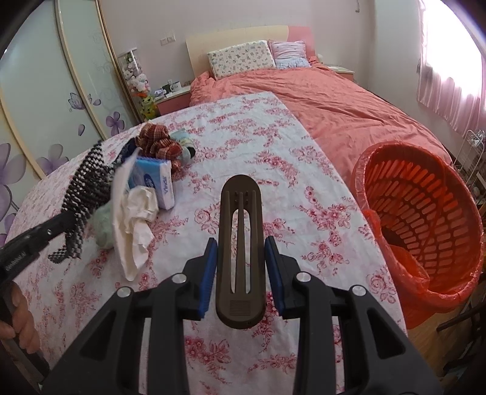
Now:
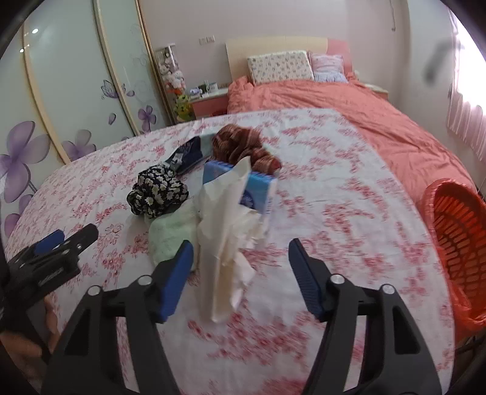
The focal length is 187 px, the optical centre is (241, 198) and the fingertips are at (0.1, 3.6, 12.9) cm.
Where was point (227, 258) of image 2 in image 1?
[126, 226]
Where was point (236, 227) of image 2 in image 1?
[127, 201]
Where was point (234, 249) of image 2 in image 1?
[128, 218]
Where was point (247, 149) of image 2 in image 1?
[155, 142]
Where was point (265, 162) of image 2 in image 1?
[165, 149]
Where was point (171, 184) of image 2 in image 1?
[106, 180]
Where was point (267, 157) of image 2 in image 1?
[170, 145]
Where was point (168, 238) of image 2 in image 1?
[103, 220]
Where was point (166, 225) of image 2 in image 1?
[102, 211]
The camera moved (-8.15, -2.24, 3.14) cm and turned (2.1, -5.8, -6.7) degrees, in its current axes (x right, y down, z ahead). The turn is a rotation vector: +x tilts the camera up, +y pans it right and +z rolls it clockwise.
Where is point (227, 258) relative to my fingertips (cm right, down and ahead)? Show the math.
In image 1: (126, 226)
Lens distortion: too large to triangulate
Depth by eye ~ 12.5 cm
Right of the camera = (x - centre x) * depth / focal length = (227 - 241) * 12.5 / 187 = -0.9 cm
Down from the camera = (y - centre y) * depth / focal length = (258 - 198) * 12.5 / 187 = 4.0 cm
From the fingertips = (right, down, depth) - fingertips = (-0.9, 4.0, 12.5) - (0.1, 3.6, 12.9) = (-1.0, 0.4, -0.4) cm
Between the fingers? yes
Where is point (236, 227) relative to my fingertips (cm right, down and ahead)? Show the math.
In image 1: (127, 201)
Lens distortion: too large to triangulate
Depth by eye ~ 13.3 cm
Right of the camera = (x - centre x) * depth / focal length = (236 - 241) * 13.3 / 187 = -0.4 cm
Down from the camera = (y - centre y) * depth / focal length = (227 - 198) * 13.3 / 187 = 2.1 cm
From the fingertips = (right, down, depth) - fingertips = (-0.4, 2.1, 13.3) - (0.1, 3.6, 12.9) = (-0.5, -1.5, 0.4) cm
Between the fingers? maybe
